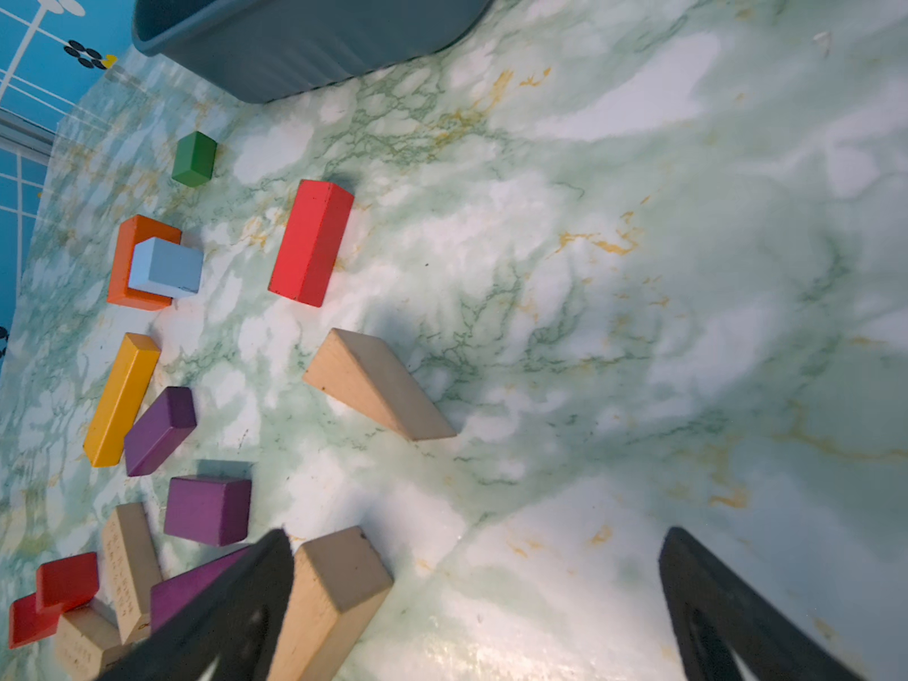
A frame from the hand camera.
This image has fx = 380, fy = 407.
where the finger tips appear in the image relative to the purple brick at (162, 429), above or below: Below
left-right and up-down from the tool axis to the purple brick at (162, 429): Left 191 mm / down 68 mm
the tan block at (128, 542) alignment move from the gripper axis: Left 213 mm / down 128 mm
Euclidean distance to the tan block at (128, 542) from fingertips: 266 mm
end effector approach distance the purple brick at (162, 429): 123 mm
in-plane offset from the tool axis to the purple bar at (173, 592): Left 149 mm / down 107 mm
